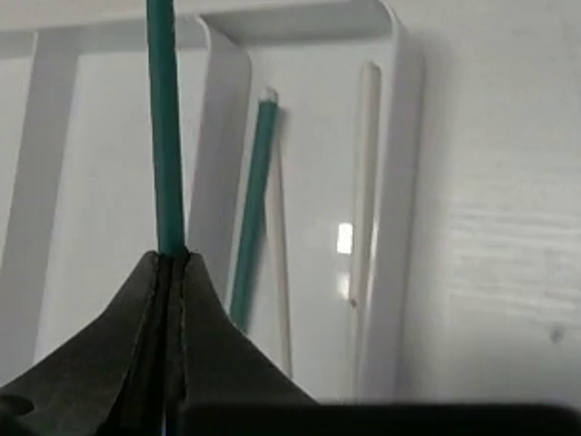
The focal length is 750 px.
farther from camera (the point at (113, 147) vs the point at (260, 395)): the point at (113, 147)
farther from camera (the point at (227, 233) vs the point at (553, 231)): the point at (227, 233)
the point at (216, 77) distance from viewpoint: 31.1 cm
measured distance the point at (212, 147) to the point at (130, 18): 7.0 cm
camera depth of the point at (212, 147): 31.2 cm
